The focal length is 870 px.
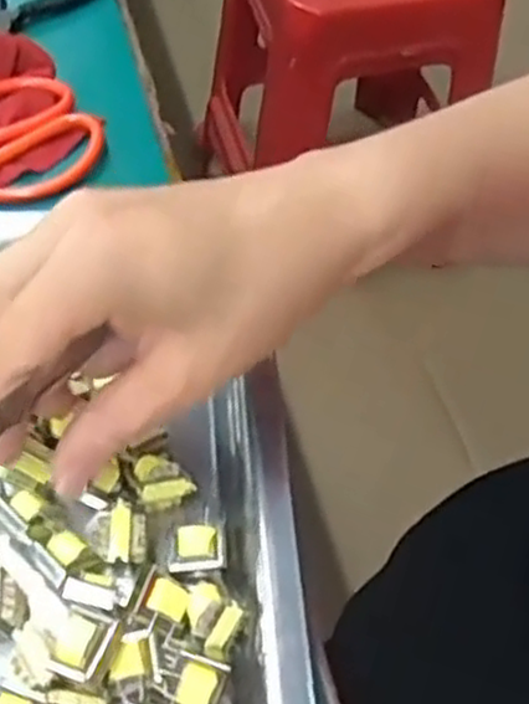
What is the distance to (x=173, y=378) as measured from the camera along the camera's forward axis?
0.256 metres

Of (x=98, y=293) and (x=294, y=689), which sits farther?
(x=294, y=689)

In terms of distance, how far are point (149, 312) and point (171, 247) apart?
2.0cm

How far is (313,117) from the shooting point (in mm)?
1015

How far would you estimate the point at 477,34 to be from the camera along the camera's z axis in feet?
3.143

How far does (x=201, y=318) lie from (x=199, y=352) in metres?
0.011

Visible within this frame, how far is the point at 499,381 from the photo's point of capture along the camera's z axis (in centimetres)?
143.9

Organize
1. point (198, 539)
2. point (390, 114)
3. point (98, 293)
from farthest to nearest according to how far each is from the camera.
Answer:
1. point (390, 114)
2. point (198, 539)
3. point (98, 293)

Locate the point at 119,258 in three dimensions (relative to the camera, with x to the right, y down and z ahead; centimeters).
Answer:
(-3.9, -2.5, 23.4)

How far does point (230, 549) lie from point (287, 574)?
0.084 feet

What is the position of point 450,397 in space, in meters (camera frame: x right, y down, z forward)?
(0.311, 0.076, 1.472)

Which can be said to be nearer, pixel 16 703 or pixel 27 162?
pixel 16 703

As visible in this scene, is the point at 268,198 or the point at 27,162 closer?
the point at 268,198

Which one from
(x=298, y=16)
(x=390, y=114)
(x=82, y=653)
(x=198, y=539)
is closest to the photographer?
(x=82, y=653)

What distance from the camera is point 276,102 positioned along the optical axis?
995 millimetres

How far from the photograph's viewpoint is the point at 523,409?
1.457 m

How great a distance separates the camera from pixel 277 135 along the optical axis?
1.034 meters

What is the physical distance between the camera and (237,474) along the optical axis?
0.311 meters

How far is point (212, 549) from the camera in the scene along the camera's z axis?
29.7 centimetres

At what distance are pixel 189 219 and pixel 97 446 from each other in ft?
0.256

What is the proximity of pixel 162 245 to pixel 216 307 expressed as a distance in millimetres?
24

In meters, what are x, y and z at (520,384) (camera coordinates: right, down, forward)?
(0.419, 0.051, 1.437)

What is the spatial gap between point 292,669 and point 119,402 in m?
0.096
